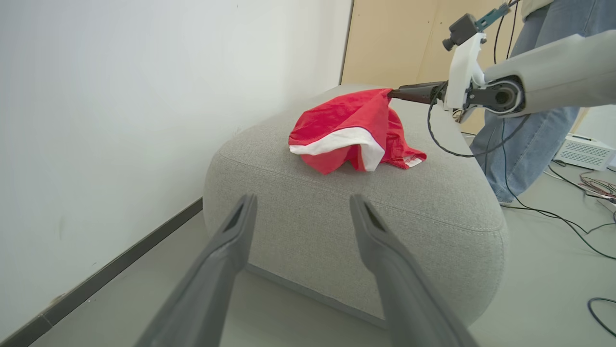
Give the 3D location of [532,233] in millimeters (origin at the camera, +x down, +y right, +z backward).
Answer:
(195, 868, -870)

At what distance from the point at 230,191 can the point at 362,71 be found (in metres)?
1.616

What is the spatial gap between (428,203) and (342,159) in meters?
0.148

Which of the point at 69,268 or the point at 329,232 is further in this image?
the point at 69,268

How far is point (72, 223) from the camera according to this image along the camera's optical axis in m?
0.461

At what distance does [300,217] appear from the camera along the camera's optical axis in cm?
39.8

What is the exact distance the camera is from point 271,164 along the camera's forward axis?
0.420 meters

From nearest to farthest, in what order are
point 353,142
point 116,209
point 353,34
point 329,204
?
point 353,142, point 329,204, point 116,209, point 353,34

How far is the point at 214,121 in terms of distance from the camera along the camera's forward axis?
0.775m

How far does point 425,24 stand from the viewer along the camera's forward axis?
141.1cm

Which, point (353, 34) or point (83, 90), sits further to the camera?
point (353, 34)

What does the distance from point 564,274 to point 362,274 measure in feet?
2.619

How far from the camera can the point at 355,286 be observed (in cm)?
40.4

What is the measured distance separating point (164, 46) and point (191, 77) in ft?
0.351

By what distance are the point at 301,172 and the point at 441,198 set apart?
0.752ft

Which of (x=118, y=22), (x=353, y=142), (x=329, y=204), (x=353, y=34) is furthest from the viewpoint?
(x=353, y=34)

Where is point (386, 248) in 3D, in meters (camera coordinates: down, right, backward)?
(0.022, 0.027, -0.079)

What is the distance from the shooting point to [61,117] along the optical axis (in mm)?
402

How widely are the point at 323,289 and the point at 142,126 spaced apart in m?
0.557

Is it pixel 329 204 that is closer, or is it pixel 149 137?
pixel 329 204

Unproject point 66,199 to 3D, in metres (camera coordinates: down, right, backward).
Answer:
(0.032, -0.480, -0.441)

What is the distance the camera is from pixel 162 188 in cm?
65.4

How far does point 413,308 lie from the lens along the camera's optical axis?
6.1cm
